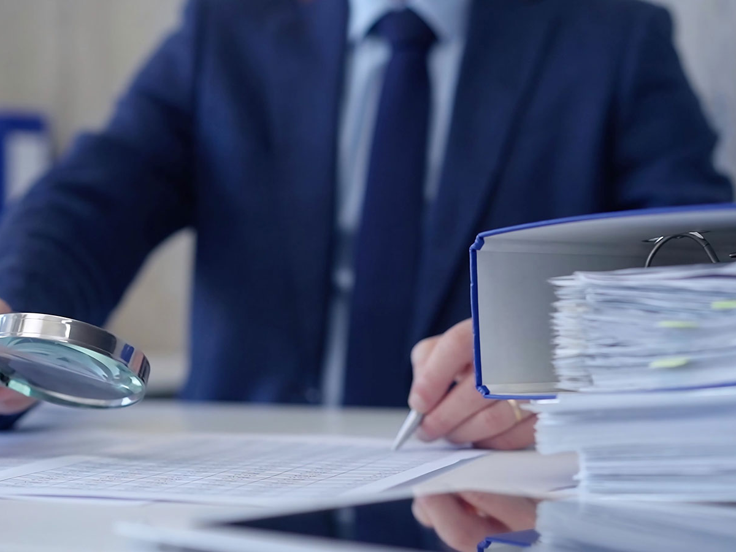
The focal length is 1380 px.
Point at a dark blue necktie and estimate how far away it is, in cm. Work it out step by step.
Location: (391, 221)
Edge pixels: (373, 403), (408, 9)
Size in the image = sqrt((408 - 373)^2 + (403 - 9)^2) = 396 px
Actual size ≈ 34.1 cm
Distance = focal length * actual size / size in the image = 1380 * 34.1 / 396 = 118.8 cm
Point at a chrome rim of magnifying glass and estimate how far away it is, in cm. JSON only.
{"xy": [66, 338], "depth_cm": 71.5}
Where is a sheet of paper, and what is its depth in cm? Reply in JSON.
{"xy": [224, 470], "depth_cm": 70.7}
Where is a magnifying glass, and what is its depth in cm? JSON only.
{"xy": [60, 359], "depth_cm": 76.5}
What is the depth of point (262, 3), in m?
1.331
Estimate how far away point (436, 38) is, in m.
1.238
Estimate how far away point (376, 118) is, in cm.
122.3
